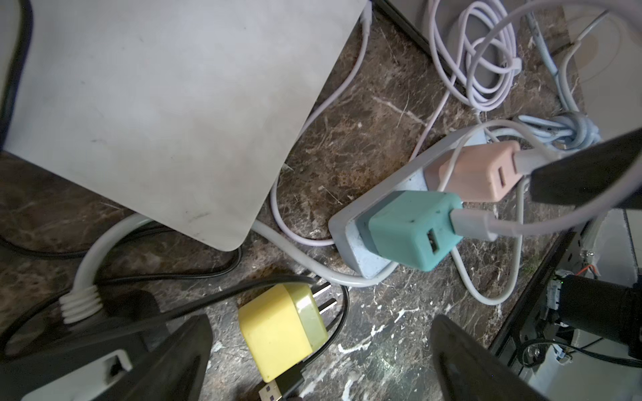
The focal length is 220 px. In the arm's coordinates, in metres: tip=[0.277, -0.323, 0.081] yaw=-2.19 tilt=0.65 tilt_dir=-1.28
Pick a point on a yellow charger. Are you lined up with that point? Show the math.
Yellow charger: pixel (284, 331)
Where the gripper would land, going straight down: (285, 290)
Error right in the picture: about -0.002 m
Error up in the picture: about -0.021 m
Picture right, in the arm's axes = (cos(yaw), sin(yaw)) = (cos(-2.19), sin(-2.19)) = (-0.580, -0.814)
Picture up, in the arm's axes = (-sin(yaw), cos(yaw)) = (0.814, -0.580)
Move = error right * picture right + error up * picture up = -0.002 * (-0.580, -0.814) + (-0.021) * (0.814, -0.580) = (-0.016, 0.014) m
Goal = tip + move = (0.277, -0.323) + (-0.016, 0.014) = (0.261, -0.309) m
Length of the move = sqrt((-0.016)^2 + 0.014^2) = 0.021 m
Lined up (within 0.02 m)? 0.021 >= 0.02, so no
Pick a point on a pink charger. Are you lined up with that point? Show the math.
Pink charger: pixel (485, 177)
Where the gripper would land, going straight down: (285, 290)
Error right in the picture: about 0.109 m
Error up in the picture: about 0.064 m
Picture right, in the arm's axes = (cos(yaw), sin(yaw)) = (cos(-2.19), sin(-2.19)) = (-0.580, -0.814)
Picture up, in the arm's axes = (-sin(yaw), cos(yaw)) = (0.814, -0.580)
Move = error right * picture right + error up * picture up = 0.109 * (-0.580, -0.814) + 0.064 * (0.814, -0.580) = (-0.011, -0.126) m
Goal = tip + move = (0.277, -0.323) + (-0.011, -0.126) = (0.266, -0.449) m
Length of the move = sqrt((-0.011)^2 + (-0.126)^2) = 0.126 m
Lined up (within 0.02 m)? 0.126 >= 0.02, so no
